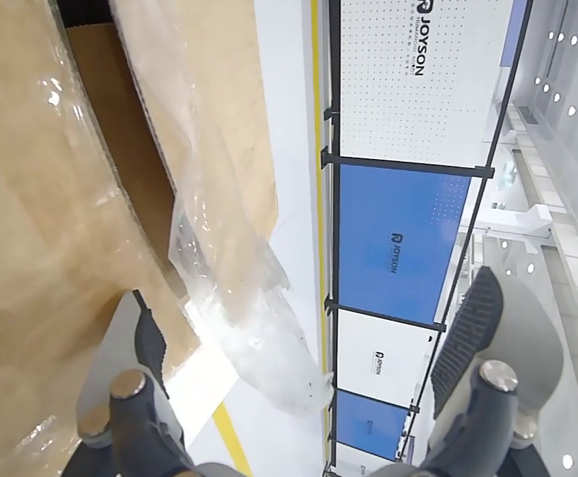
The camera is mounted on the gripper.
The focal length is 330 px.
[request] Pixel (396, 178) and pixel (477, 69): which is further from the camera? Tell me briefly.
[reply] Pixel (396, 178) is the farther one.
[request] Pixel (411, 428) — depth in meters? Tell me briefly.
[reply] About 3.54 m from the camera.
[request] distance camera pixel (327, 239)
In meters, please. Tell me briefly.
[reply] About 2.82 m.
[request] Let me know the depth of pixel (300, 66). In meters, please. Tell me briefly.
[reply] Its depth is about 1.94 m.
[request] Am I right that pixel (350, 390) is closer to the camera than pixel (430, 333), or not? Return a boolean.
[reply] false
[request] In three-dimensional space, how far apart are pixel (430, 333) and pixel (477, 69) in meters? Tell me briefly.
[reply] Roughly 2.10 m.
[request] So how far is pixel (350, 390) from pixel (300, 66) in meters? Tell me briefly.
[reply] Around 3.32 m.
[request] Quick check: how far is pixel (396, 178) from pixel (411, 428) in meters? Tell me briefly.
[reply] I'd say 2.91 m.
